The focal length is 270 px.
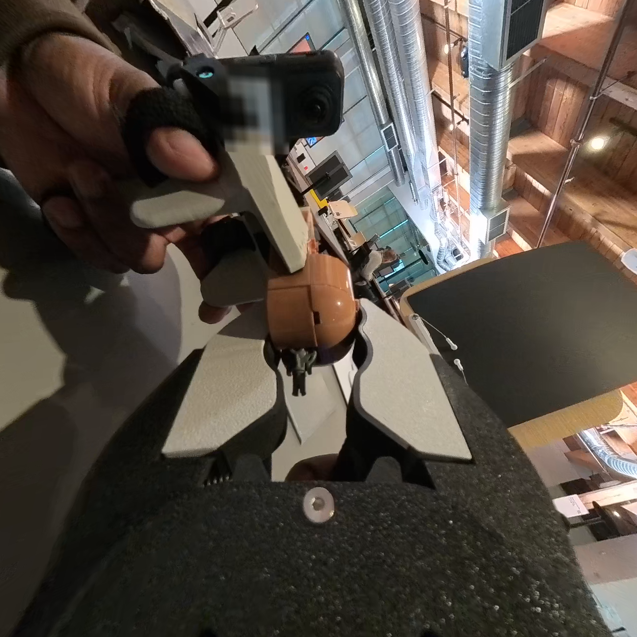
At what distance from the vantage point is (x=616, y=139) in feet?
8.346

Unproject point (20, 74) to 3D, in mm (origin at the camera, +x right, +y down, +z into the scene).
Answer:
(-134, -110, 120)

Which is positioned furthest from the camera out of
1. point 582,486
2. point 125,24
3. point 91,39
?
point 582,486

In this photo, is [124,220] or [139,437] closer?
[139,437]

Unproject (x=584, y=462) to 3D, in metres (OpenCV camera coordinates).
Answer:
(4.777, 2.590, 4.801)

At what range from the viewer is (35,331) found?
0.426ft

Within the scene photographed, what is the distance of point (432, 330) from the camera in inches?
20.52

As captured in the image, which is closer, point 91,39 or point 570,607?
point 570,607

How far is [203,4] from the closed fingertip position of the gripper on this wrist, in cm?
641.2

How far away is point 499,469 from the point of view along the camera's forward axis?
0.060m

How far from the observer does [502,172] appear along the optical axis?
330.6cm

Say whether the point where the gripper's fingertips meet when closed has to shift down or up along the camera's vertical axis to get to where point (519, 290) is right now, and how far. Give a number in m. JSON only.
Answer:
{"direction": "up", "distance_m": 0.046}

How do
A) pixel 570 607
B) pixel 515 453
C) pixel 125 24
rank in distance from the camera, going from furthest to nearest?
pixel 125 24
pixel 515 453
pixel 570 607

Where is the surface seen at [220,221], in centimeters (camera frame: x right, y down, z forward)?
(-6.2, -6.1, 16.9)

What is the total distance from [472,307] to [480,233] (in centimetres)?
453.3

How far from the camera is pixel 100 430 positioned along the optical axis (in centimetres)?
13.3

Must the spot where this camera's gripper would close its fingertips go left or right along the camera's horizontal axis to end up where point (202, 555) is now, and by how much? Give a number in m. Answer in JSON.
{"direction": "left", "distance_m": 0.018}

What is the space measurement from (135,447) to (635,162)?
418.2 cm

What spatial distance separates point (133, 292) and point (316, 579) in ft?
0.674

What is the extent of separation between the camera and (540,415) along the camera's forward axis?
1.383 feet

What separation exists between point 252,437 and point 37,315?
0.472 ft

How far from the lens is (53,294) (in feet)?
0.475

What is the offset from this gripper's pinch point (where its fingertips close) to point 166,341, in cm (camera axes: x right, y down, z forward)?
(-10.9, 2.5, 4.8)

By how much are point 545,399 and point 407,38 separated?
211.30 inches

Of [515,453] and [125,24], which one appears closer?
[515,453]

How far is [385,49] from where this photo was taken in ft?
13.938

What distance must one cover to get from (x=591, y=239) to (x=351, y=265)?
9.959ft
